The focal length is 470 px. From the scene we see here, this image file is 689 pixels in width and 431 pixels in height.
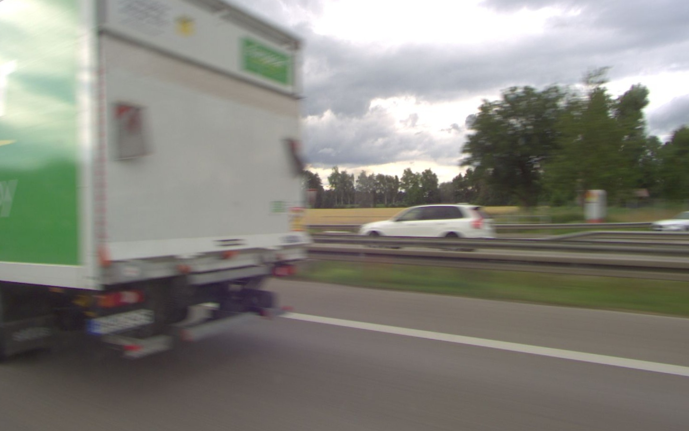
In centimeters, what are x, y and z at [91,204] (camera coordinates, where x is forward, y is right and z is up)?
(344, -186, 8)

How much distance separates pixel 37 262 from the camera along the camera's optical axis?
3.86 m

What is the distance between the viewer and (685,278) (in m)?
7.15

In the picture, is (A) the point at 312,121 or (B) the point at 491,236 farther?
(B) the point at 491,236

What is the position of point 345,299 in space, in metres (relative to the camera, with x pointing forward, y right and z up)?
(8.23, 0.02, -1.42)

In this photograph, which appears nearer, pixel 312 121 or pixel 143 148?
pixel 143 148

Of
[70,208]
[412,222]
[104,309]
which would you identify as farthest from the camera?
[412,222]

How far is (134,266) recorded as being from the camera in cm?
316

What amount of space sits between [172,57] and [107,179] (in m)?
1.02

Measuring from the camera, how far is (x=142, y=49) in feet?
10.3

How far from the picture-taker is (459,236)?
1585cm

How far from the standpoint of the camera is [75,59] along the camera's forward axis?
11.7 ft

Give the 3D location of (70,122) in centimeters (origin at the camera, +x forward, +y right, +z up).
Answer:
(360, -212, 69)

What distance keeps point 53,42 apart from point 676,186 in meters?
45.0

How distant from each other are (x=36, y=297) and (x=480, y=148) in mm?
49514

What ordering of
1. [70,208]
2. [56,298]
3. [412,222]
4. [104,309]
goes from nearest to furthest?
[70,208] < [56,298] < [104,309] < [412,222]

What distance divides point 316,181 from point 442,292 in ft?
17.3

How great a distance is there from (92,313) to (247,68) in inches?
103

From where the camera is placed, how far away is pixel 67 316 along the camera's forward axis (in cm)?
400

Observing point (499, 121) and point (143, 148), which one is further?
point (499, 121)

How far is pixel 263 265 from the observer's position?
340 centimetres

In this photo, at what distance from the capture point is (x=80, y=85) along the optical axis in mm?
3529

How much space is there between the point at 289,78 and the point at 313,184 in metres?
0.89
